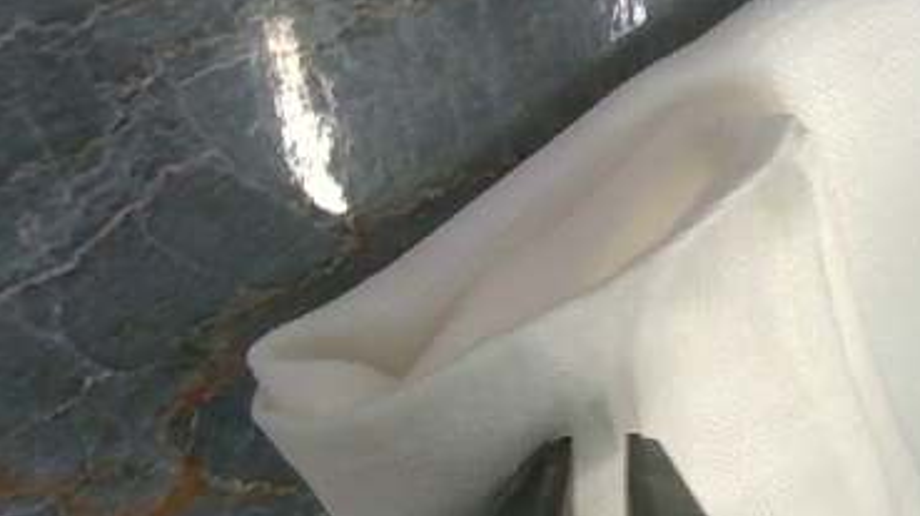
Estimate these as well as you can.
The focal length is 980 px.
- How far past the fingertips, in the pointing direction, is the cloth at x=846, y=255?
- 33 mm
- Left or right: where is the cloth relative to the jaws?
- right
